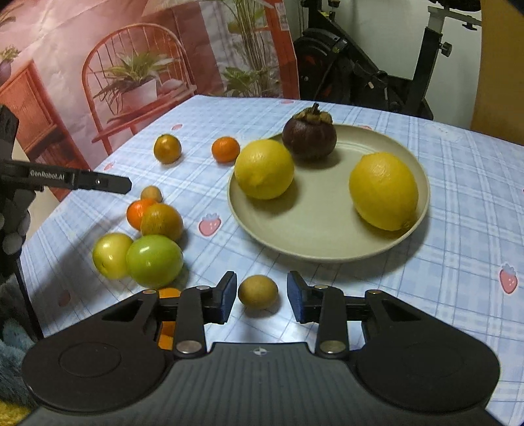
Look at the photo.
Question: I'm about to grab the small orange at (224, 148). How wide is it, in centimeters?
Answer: 3.7

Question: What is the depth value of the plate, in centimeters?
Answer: 21.3

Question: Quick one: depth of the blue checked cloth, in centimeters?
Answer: 15.2

